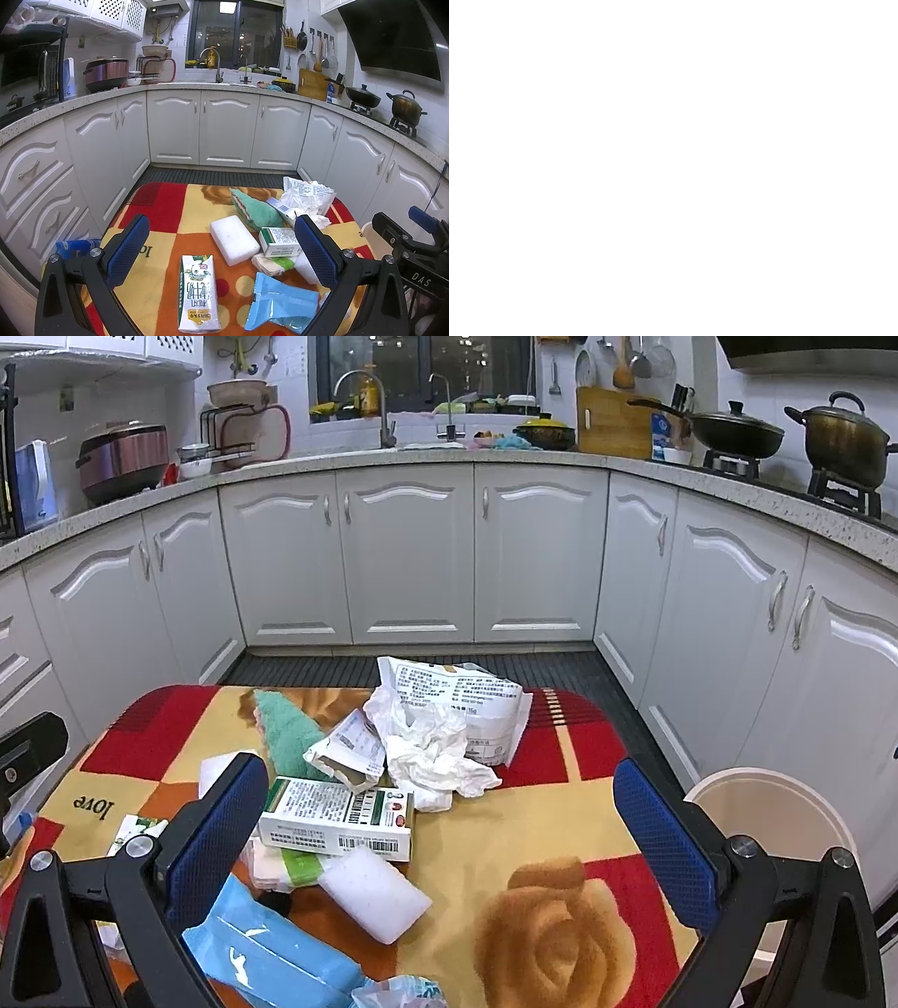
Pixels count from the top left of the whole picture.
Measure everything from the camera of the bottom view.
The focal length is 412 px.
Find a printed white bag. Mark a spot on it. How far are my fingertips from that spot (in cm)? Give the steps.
Where the fingertips would meet: at (437, 755), depth ≈ 12.9 cm
Printed white bag: at (465, 703), depth ≈ 32.9 cm
Forward = object depth - fingertip depth = 32.9 - 12.9 = 20.0 cm
Right of the fingertips ≈ 2.4 cm
Down from the fingertips ≈ 1.3 cm
Total distance = sqrt(forward^2 + right^2 + down^2) = sqrt(20.0^2 + 2.4^2 + 1.3^2) = 20.2 cm
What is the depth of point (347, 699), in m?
0.449
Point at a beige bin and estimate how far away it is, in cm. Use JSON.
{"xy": [765, 809], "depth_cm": 36.7}
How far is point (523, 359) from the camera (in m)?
1.620
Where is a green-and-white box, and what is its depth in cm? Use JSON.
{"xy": [337, 817], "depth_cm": 24.8}
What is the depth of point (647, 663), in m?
1.072
